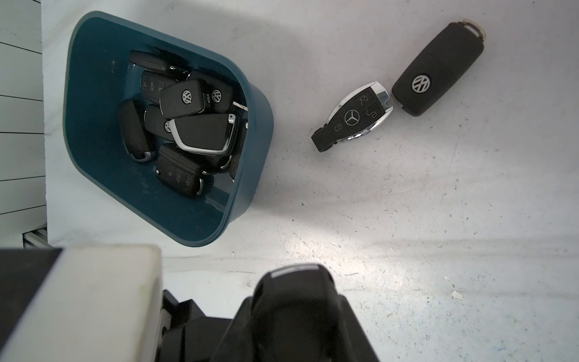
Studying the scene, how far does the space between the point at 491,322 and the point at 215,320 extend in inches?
8.84

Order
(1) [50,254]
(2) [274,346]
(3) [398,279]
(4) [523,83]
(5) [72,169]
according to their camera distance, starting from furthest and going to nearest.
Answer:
(5) [72,169] → (3) [398,279] → (4) [523,83] → (2) [274,346] → (1) [50,254]

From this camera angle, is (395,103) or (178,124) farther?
(178,124)

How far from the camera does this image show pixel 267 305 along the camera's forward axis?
7.7 cm

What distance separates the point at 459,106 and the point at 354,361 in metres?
0.196

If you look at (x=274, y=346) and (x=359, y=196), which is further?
(x=359, y=196)

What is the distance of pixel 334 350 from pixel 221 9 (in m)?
0.302

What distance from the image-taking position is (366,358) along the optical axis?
0.063m

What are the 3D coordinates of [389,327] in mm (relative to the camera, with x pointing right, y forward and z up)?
(98, 221, -133)

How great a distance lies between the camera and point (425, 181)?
194 mm

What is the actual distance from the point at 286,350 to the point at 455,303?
19.4 centimetres

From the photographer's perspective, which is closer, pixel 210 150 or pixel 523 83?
pixel 523 83

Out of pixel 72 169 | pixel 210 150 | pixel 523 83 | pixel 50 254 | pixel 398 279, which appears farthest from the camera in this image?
pixel 72 169

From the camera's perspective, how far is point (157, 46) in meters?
0.246

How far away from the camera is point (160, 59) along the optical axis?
25.0 centimetres

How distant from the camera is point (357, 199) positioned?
218 mm

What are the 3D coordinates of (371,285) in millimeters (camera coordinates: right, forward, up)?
(81, 223, -96)

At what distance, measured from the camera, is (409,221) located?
0.203 meters

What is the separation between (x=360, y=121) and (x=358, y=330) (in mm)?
160

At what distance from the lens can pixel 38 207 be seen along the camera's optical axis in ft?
1.493

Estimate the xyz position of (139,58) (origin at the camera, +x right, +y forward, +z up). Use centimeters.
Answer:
(-16.8, 25.9, 12.8)

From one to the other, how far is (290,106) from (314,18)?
0.079 m

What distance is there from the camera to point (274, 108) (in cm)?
24.1
